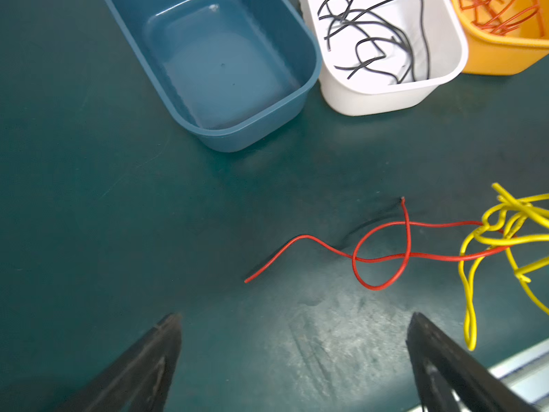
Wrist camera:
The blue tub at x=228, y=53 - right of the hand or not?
no

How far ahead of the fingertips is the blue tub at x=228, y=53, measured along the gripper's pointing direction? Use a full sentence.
Depth-wise, along the approach, the blue tub at x=228, y=53 lies in front of the fingers by 30cm.

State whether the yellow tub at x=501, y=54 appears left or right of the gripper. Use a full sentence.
The lateral correction needed for the yellow tub at x=501, y=54 is to the right.

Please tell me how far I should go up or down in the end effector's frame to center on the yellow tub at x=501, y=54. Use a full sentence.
The up/down offset of the yellow tub at x=501, y=54 from the tool axis, in the gripper's own frame, is 10cm up.

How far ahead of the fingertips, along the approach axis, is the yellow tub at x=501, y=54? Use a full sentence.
Depth-wise, along the approach, the yellow tub at x=501, y=54 lies in front of the fingers by 26cm.

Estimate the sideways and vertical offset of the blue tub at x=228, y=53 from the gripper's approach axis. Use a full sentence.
The in-plane displacement from the gripper axis to the blue tub at x=228, y=53 amounts to 8cm left and 11cm up.

